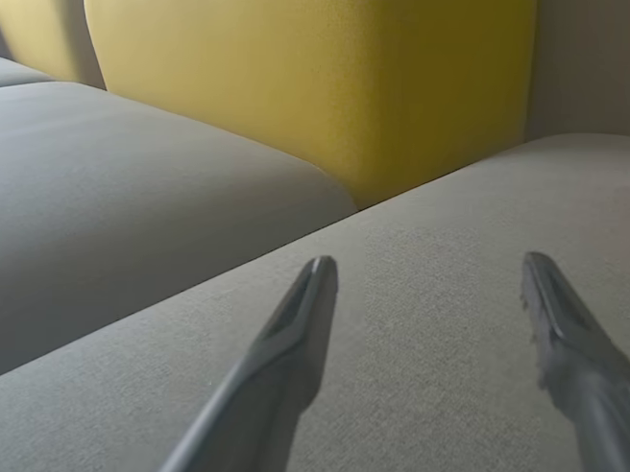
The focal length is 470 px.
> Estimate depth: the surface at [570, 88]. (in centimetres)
63.0 centimetres
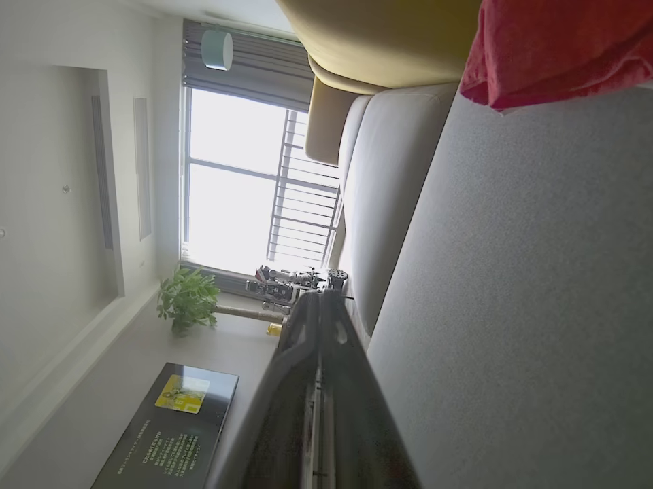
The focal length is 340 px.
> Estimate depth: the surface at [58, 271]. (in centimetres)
271.2 centimetres
